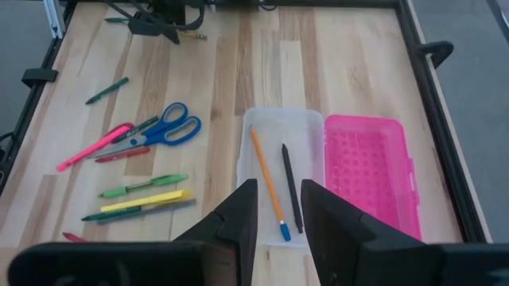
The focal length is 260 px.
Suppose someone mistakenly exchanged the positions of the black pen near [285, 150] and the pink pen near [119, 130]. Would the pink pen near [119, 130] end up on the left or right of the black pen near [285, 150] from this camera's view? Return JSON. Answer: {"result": "right"}
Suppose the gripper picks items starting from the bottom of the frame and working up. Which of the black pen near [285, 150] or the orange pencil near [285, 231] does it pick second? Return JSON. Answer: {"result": "the black pen"}
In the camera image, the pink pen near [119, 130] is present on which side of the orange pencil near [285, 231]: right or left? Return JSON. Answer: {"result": "left"}
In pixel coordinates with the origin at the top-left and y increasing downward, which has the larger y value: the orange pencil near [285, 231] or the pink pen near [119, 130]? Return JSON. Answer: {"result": "the orange pencil"}
